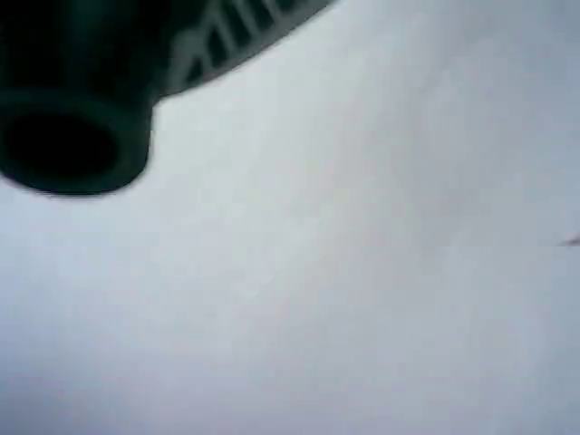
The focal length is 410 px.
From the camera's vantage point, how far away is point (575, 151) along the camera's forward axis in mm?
196

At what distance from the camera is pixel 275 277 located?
22.2 centimetres

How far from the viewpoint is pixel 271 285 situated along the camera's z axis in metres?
0.22

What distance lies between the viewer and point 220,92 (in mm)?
185

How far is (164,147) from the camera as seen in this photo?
194mm

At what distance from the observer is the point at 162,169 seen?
199 mm

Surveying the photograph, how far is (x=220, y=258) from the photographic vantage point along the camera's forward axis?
0.714ft

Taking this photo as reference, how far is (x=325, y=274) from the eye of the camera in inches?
8.71

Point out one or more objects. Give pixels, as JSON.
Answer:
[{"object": "black sleeve", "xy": [75, 119]}]
